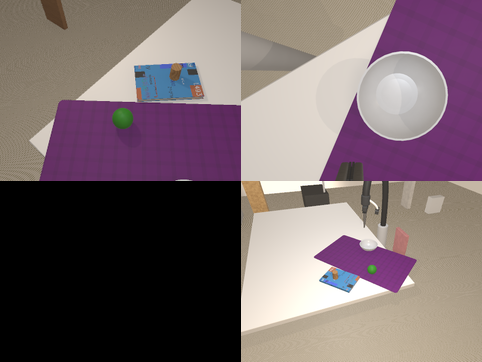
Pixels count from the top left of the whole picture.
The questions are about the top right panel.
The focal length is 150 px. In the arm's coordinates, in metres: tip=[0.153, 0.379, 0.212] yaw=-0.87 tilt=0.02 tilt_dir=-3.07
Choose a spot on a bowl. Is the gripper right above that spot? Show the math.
Bowl: at (402, 96)
Where the gripper would land: (358, 118)
Error right in the image ≈ 0.073 m
Error up in the image ≈ 0.040 m
Image right, in the arm's axes = (cos(yaw), sin(yaw)) = (cos(-0.87), sin(-0.87)) = (0.645, -0.764)
Image up, in the arm's axes = (-sin(yaw), cos(yaw)) = (0.764, 0.645)
Move = error right · image right + error up · image up = 0.073 · (0.645, -0.764) + 0.040 · (0.764, 0.645) = (0.078, -0.030) m
Goal = tip + move = (0.153, 0.379) + (0.078, -0.030) = (0.231, 0.349) m
Distance to move = √(0.078² + (-0.030)²) = 0.084 m
Lined up (within 0.02 m)? 0.084 ≥ 0.02, so no
